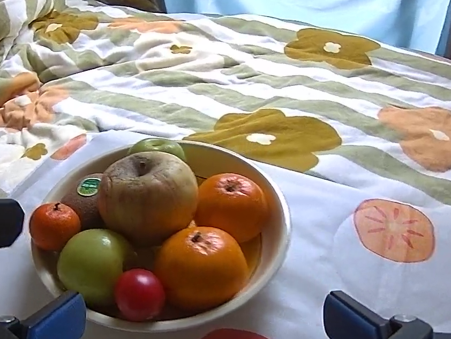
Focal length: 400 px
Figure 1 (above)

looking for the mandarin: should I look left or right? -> left
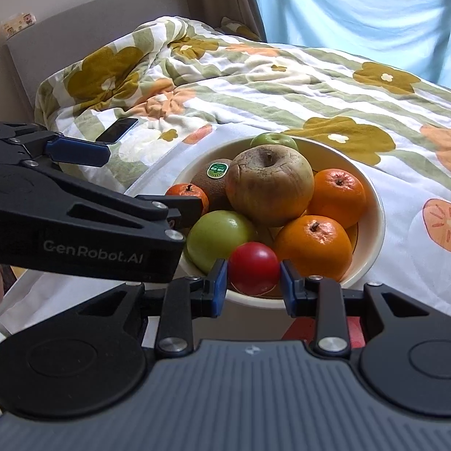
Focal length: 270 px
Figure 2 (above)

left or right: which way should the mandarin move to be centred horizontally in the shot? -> left
